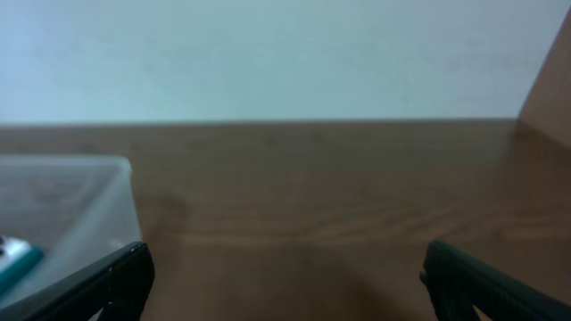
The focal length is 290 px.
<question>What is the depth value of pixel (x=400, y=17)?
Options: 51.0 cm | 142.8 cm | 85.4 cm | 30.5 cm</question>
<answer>51.0 cm</answer>
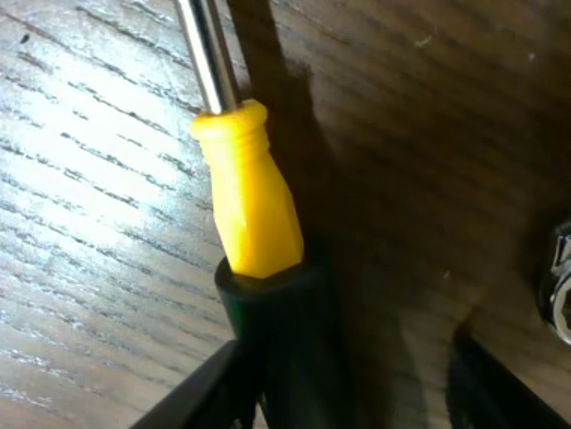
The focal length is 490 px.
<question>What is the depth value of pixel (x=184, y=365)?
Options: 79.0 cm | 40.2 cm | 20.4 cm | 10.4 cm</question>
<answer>10.4 cm</answer>
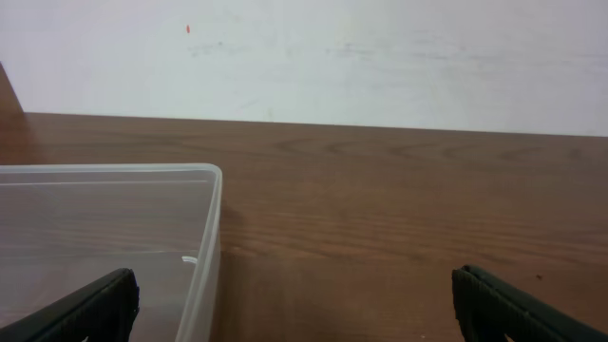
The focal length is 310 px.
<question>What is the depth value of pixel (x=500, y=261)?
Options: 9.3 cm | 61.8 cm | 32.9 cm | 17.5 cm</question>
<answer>32.9 cm</answer>
